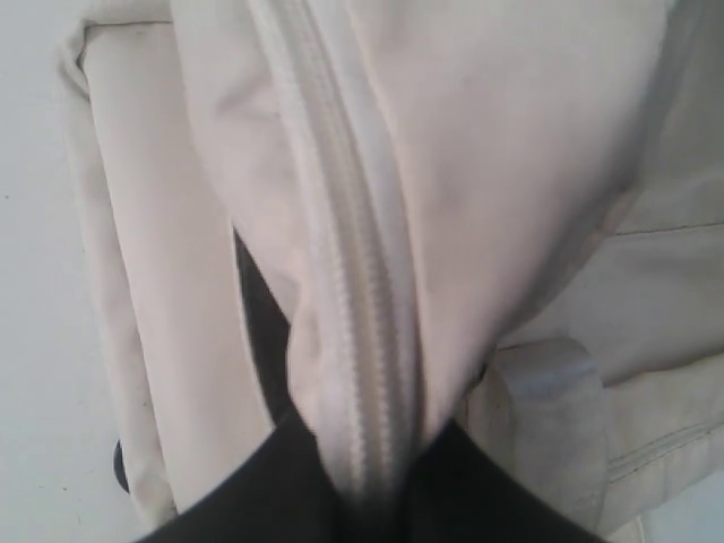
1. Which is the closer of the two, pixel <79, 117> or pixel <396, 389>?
Pixel <396, 389>.
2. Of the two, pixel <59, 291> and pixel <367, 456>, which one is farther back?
Pixel <59, 291>.
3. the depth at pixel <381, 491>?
7.2 cm.
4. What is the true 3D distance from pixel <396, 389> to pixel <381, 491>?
1.3 cm.
